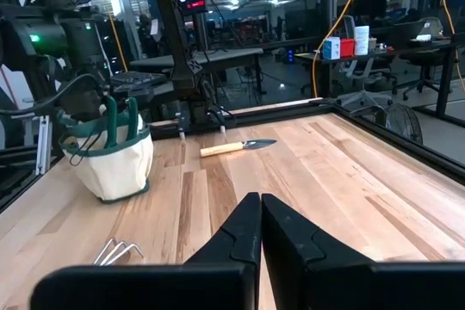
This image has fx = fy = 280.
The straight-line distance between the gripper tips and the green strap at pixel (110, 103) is 36.2cm.
